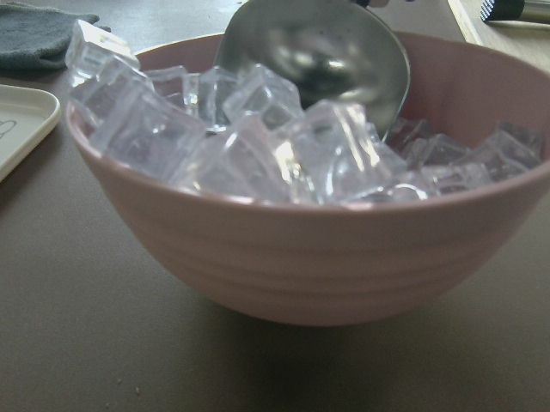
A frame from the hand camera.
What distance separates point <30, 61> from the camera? 35.4 cm from the camera.
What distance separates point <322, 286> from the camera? 11.6 cm from the camera.
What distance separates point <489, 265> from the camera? 23.4 cm from the camera.
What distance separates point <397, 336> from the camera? 20.1 cm from the camera.
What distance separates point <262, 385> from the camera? 18.2 cm from the camera.
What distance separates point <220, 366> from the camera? 18.7 cm from the camera.
